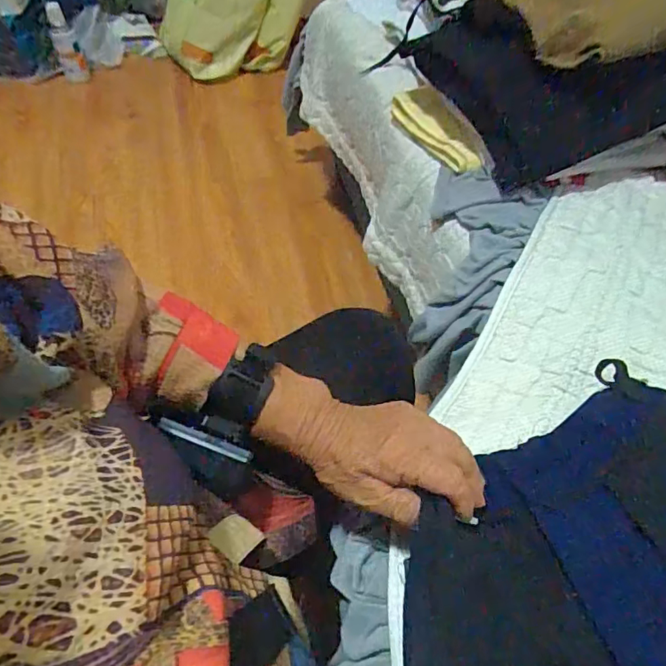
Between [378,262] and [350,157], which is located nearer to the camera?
[378,262]

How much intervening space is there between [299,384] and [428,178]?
0.423m

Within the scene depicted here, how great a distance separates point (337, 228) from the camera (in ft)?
4.724

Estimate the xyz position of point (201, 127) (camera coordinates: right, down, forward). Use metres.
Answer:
(-0.352, -0.549, 1.487)

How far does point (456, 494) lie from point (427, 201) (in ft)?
1.504

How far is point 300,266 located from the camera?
155.6 cm

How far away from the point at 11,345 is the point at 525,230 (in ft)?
1.697

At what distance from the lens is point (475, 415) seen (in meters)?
0.449

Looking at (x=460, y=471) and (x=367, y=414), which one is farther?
(x=367, y=414)

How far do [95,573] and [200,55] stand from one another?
5.332 ft

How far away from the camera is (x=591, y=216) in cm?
60.1

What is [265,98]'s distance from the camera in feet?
4.684

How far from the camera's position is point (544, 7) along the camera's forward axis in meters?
0.567

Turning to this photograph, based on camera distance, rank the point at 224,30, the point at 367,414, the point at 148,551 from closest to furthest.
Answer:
the point at 148,551, the point at 367,414, the point at 224,30

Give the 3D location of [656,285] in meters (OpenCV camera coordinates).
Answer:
(0.349, -0.051, 0.544)

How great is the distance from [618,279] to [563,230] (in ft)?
0.274

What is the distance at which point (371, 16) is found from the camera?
0.894 metres

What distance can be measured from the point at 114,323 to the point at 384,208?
53.7 cm

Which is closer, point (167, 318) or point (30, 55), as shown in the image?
point (167, 318)

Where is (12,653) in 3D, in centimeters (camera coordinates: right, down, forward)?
(-9.6, 9.6, 15.5)

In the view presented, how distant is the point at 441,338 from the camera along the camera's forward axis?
22.71 inches

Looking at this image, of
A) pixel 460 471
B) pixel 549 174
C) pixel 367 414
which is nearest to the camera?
pixel 460 471

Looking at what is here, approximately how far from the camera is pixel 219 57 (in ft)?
4.897
